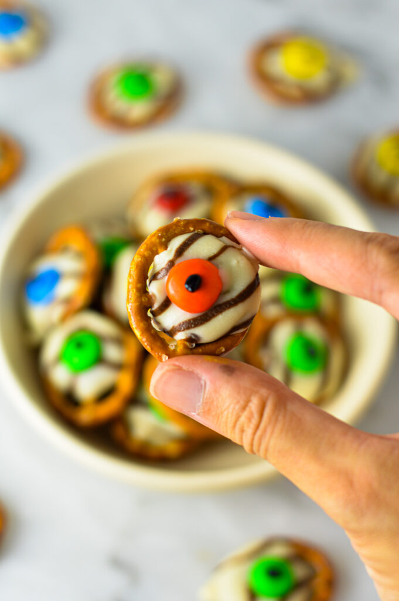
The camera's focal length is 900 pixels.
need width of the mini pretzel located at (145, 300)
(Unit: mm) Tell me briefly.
About 29 mm, judging by the image.

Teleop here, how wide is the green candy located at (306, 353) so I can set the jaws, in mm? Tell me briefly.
12 mm, roughly.

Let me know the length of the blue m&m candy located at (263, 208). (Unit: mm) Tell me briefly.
Somewhere around 12 mm.

